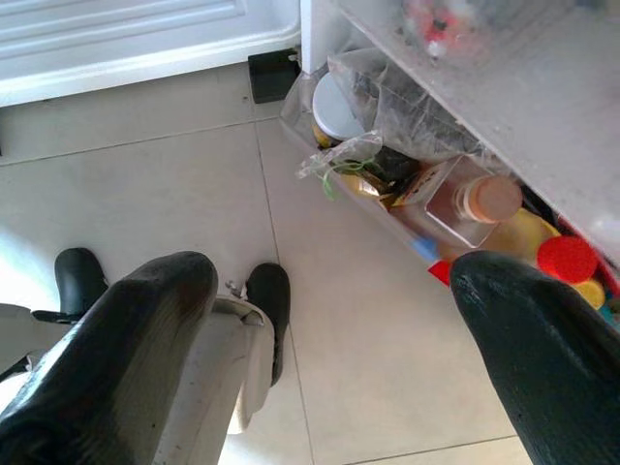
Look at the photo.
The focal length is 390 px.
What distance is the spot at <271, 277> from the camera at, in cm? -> That's 61.7 cm.
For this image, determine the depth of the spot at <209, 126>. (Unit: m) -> It's 0.633 m away.
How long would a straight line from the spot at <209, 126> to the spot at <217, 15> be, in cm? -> approx 16.7 cm
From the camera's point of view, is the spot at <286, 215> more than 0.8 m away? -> No.
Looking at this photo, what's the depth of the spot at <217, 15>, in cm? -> I'd estimate 52.6 cm.
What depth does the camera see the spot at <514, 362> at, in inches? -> Roughly 3.0 in.
